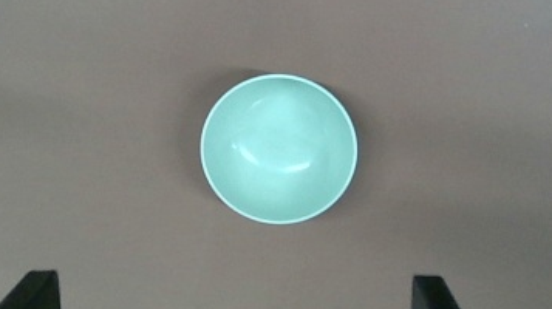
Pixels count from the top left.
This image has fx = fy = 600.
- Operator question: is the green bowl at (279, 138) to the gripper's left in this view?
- no
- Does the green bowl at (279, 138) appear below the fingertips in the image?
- no
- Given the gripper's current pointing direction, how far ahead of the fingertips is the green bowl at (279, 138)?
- around 0.39 metres
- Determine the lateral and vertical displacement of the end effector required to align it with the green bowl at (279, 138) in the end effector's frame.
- 0.01 metres right, 0.05 metres down
